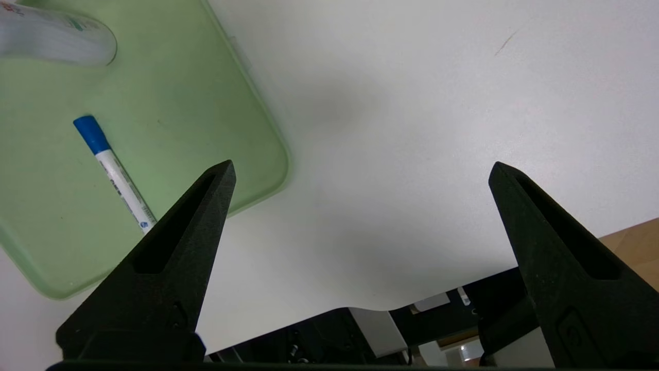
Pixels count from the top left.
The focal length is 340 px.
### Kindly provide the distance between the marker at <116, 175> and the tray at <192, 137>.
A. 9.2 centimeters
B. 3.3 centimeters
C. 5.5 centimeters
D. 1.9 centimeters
A

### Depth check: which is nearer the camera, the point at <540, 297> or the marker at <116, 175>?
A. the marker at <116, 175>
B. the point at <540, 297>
B

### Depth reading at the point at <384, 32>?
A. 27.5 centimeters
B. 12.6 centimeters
A

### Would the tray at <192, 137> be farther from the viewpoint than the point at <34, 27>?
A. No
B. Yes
B

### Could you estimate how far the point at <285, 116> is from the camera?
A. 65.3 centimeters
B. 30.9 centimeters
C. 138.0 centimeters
B

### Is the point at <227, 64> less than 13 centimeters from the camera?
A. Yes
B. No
B

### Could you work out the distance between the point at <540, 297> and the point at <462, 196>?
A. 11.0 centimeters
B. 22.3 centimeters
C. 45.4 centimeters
B

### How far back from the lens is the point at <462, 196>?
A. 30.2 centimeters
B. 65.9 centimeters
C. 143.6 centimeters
A

